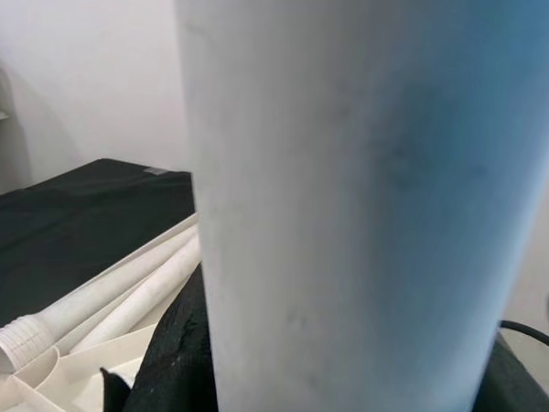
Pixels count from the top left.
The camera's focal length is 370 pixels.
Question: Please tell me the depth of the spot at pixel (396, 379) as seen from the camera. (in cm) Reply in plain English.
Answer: Close to 5 cm.

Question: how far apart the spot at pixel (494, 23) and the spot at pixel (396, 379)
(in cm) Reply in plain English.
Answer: roughly 5 cm

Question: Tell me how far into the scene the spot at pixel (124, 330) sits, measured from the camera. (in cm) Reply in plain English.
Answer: 38 cm.

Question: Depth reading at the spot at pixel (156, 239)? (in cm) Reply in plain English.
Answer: Roughly 56 cm from the viewpoint.

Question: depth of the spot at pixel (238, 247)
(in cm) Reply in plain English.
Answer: Approximately 5 cm.

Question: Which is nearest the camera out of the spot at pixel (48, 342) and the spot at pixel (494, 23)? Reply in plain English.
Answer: The spot at pixel (494, 23) is nearer the lens.

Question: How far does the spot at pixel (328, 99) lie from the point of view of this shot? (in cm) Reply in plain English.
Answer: The spot at pixel (328, 99) sits about 4 cm away.

